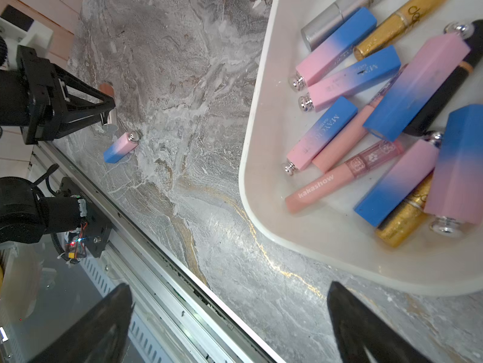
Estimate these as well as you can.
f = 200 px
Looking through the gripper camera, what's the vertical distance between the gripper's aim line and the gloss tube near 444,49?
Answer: On the wrist cam picture, the gloss tube near 444,49 is away from where the fingers aim, vertically, by 10.0cm up.
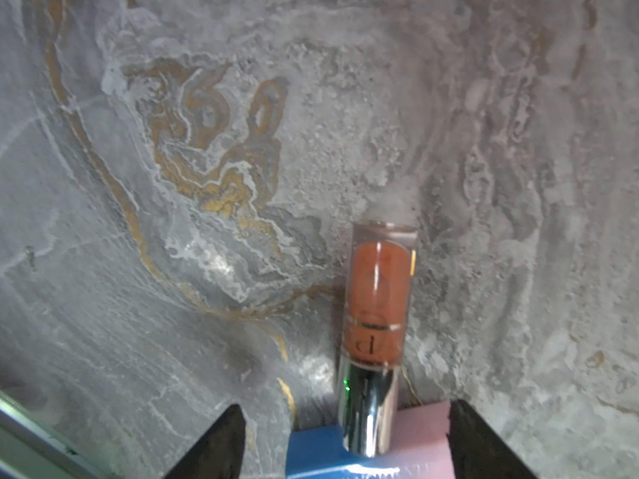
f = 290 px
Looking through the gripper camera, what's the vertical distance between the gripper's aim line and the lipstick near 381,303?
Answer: On the wrist cam picture, the lipstick near 381,303 is away from where the fingers aim, vertically, by 3.4cm up.
